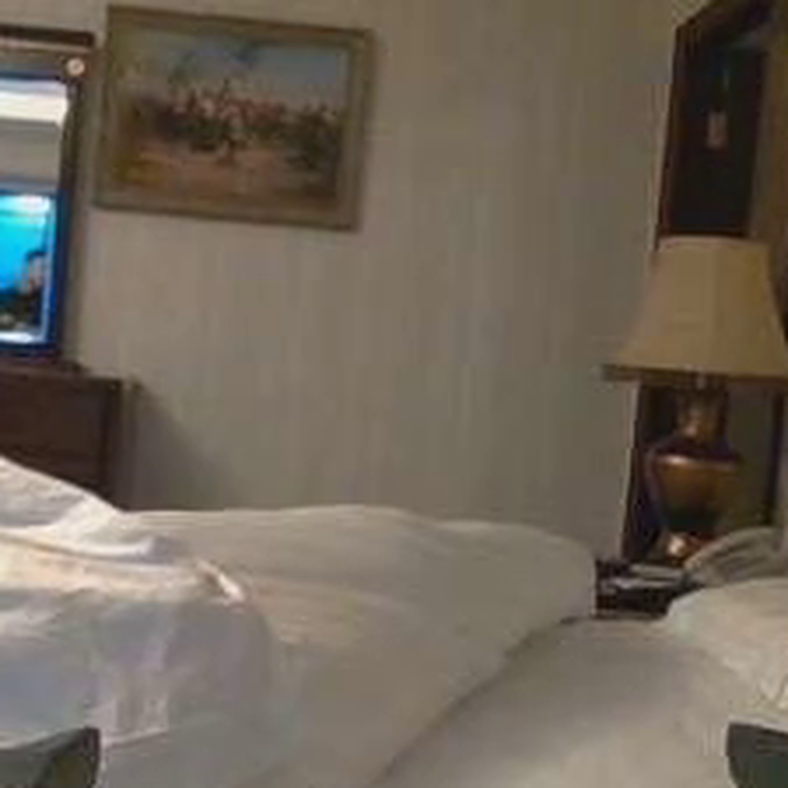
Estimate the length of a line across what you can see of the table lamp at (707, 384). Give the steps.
True span ≈ 54.9 cm
Edges: (672, 241), (732, 486)
Apparent span = sqrt((732 - 672)^2 + (486 - 241)^2) = 252 px
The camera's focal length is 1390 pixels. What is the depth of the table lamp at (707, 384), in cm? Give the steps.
Distance from the camera = focal length * true span / apparent span = 1390 * 54.9 / 252 = 302.8 cm
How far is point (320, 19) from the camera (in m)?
4.219
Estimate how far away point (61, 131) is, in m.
4.151
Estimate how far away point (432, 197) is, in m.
4.272
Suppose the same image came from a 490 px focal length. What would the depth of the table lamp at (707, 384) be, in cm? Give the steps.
Distance from the camera = focal length * true span / apparent span = 490 * 54.9 / 252 = 106.8 cm
